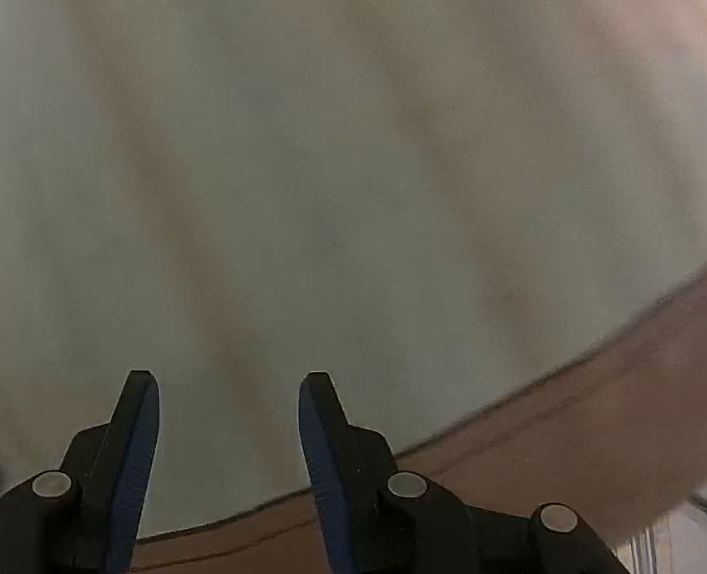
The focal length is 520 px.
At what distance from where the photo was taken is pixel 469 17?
0.16m

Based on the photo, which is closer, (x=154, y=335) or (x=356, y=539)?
(x=356, y=539)

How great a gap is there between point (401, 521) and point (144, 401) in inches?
2.17

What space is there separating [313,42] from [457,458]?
0.14 meters

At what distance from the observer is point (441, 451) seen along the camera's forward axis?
0.15 meters

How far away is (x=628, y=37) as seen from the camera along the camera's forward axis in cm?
15.7

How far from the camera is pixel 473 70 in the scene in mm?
156

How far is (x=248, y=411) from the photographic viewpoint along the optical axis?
15.4 centimetres

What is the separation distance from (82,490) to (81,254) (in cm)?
10.6

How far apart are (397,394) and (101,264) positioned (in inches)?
4.03

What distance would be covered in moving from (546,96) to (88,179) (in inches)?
6.13

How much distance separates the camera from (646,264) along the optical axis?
0.16m

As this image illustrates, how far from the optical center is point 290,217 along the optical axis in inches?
6.06

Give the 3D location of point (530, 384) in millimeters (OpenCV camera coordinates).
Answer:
(57, 31, 156)

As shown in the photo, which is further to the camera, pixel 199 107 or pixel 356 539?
pixel 199 107

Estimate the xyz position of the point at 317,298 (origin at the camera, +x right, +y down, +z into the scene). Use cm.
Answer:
(-1.1, 0.3, 15.4)

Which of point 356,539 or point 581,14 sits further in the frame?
point 581,14

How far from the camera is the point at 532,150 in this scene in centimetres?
15.6

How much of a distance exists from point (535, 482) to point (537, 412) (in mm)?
24

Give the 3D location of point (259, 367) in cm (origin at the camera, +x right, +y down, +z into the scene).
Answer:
(-2.8, 2.5, 15.4)

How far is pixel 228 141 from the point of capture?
15.3 cm
